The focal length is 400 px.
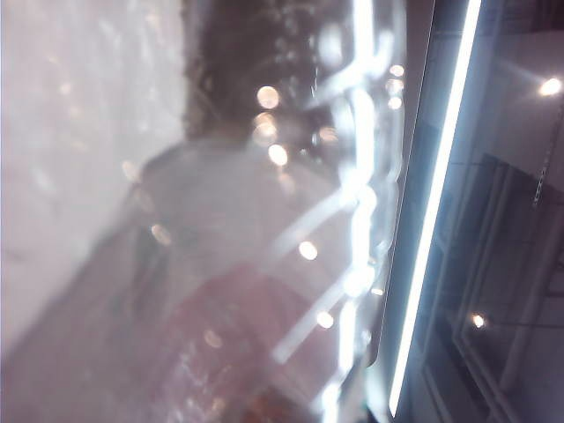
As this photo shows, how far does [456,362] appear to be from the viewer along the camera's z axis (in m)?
3.614

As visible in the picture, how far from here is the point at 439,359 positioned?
364.6 cm

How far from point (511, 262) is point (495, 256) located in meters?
0.124

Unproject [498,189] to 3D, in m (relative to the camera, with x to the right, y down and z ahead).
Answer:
(1.656, -0.159, 3.157)

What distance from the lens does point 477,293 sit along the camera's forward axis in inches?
134.48

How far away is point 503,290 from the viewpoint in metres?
3.218

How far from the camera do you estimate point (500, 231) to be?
10.357ft

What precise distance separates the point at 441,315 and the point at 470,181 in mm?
1282

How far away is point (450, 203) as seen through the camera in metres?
3.434

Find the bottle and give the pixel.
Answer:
(265, 220)

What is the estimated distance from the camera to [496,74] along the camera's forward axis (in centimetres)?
299.5

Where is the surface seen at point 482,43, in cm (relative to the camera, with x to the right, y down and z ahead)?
(150.0, -127.9, 309.1)

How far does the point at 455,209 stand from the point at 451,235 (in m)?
0.237

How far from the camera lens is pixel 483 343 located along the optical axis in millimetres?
3390
